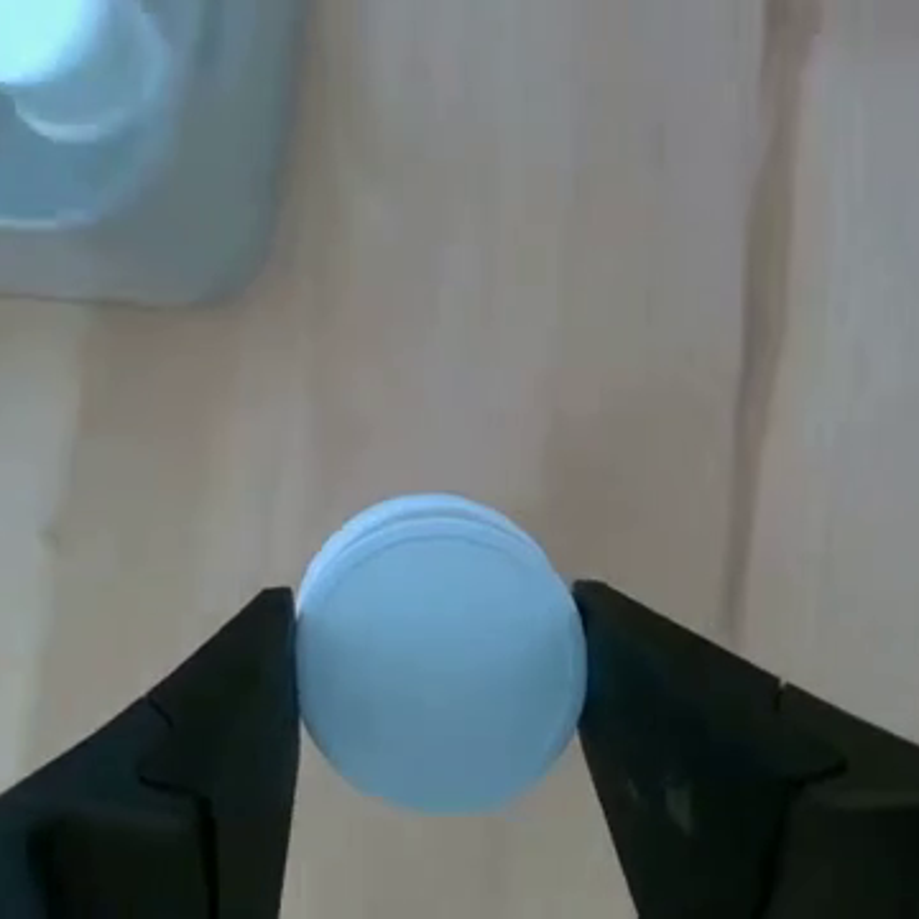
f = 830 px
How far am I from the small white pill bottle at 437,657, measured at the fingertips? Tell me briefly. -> Straight-line range from the fingertips to the small white pill bottle at 437,657: 0.5 inches.
